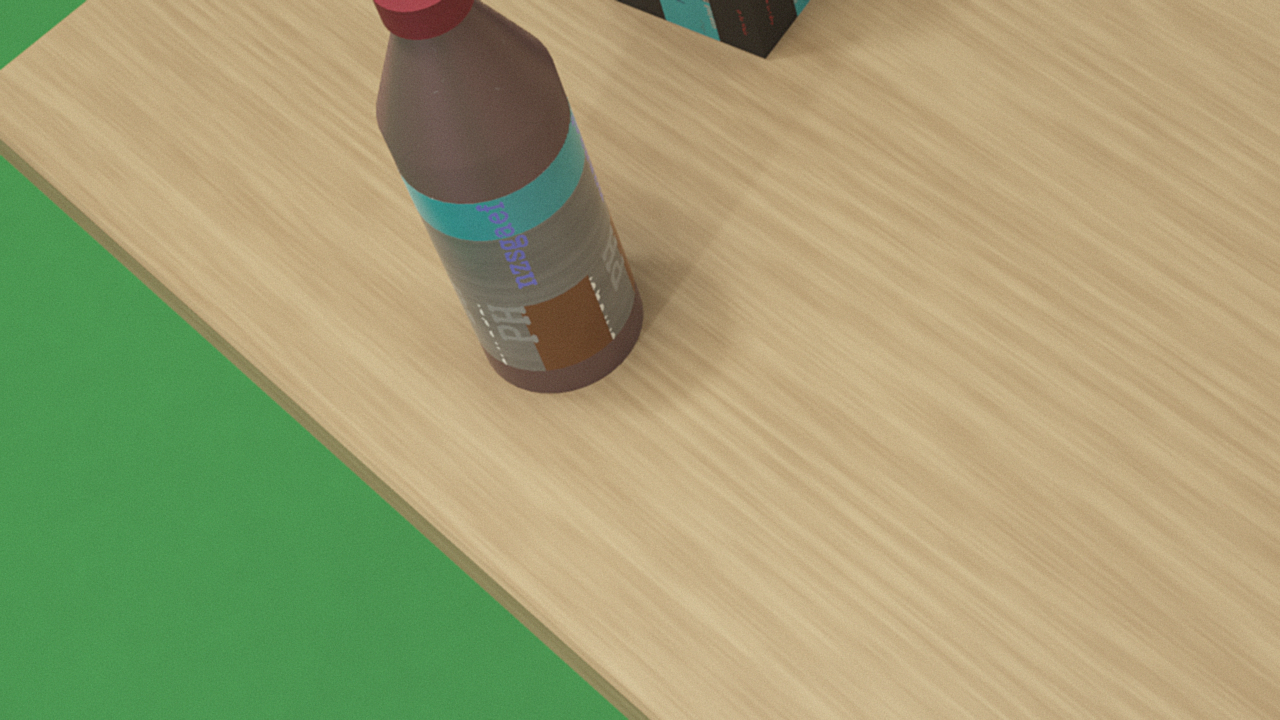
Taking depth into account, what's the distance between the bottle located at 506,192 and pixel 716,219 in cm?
About 14.0 centimetres
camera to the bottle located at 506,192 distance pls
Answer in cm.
About 83.6 centimetres
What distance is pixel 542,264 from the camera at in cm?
About 86.9 centimetres
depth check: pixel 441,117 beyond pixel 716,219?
No
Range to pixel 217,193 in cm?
About 101.5 centimetres
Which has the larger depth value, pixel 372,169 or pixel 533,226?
Pixel 372,169
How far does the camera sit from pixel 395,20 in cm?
About 79.0 centimetres
